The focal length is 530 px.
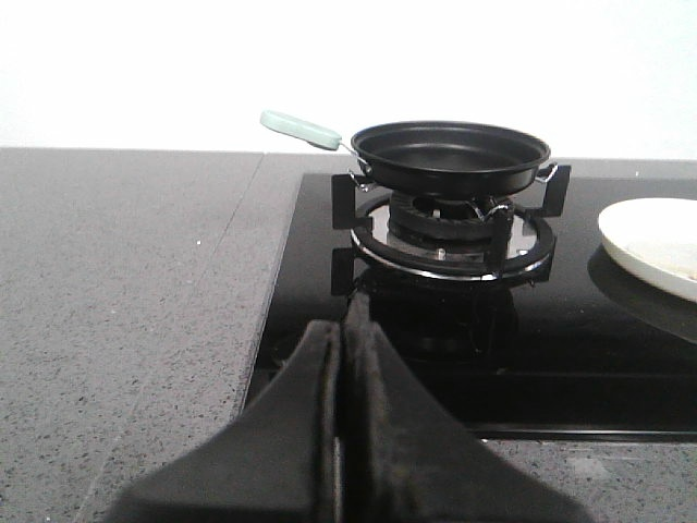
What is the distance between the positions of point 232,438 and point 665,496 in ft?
0.835

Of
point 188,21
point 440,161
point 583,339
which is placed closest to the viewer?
point 583,339

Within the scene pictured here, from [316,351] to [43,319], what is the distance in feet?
1.092

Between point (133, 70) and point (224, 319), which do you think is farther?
point (133, 70)

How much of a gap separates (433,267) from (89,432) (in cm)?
25.1

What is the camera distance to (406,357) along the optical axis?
1.087ft

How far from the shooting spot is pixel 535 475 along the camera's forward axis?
255 millimetres

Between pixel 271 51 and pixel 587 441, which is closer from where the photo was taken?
pixel 587 441

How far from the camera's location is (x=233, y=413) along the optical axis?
0.949 ft

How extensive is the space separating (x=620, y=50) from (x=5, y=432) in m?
0.743

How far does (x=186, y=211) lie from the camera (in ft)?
1.789

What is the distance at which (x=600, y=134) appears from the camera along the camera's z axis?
0.733 metres

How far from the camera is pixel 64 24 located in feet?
2.177

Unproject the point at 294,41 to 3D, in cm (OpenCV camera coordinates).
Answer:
(-6.9, -24.6, 67.5)

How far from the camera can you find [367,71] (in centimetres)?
69.3

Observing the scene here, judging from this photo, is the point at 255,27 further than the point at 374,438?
Yes

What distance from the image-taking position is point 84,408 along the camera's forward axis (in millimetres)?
293

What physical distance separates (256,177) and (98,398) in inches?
15.08

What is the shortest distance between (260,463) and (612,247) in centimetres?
42.7

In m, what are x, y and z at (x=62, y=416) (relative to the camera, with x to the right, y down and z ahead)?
(-0.153, 0.096, 0.287)

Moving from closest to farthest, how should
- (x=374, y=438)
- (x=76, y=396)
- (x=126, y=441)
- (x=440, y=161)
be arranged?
(x=374, y=438), (x=126, y=441), (x=76, y=396), (x=440, y=161)

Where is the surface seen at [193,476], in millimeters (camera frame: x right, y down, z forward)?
(-17, 27, 60)

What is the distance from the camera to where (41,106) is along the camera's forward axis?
0.709 metres
